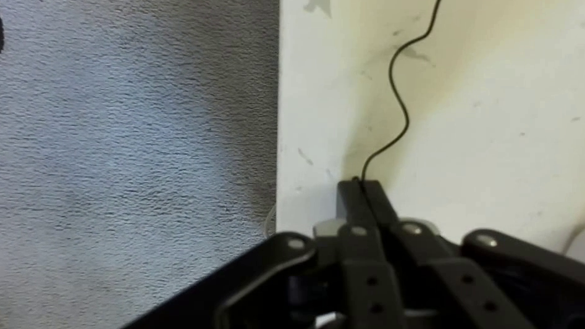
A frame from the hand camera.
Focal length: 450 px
Q: Compared with the spot at pixel (287,257), is the spot at pixel (117,295) closer to the camera?
[A] Yes [B] No
A: B
Q: Compared with the spot at pixel (151,114), is the spot at pixel (438,240) closer to the camera?
[A] No [B] Yes
A: B
Q: Compared with the spot at pixel (552,64), is the spot at pixel (49,246) closer to the camera?
[A] No [B] Yes
A: A
Q: Quick one: depth of the spot at pixel (325,199)?
[A] 17.3 cm [B] 47.0 cm [C] 77.5 cm [D] 28.5 cm
A: A
Q: How much is the distance from the spot at pixel (151,114) to the spot at pixel (287,257)?
[A] 216.7 cm [B] 78.4 cm [C] 154.4 cm [D] 110.0 cm
A: B
Q: What distance separates the spot at pixel (552,64) from the spot at pixel (438,240)?
[A] 4.1 cm [B] 8.2 cm
A: B
Q: Compute the norm of the vector from the spot at pixel (325,199) to the spot at pixel (117,295).
[A] 343.4 cm [B] 90.7 cm [C] 668.4 cm [D] 176.5 cm
A: B
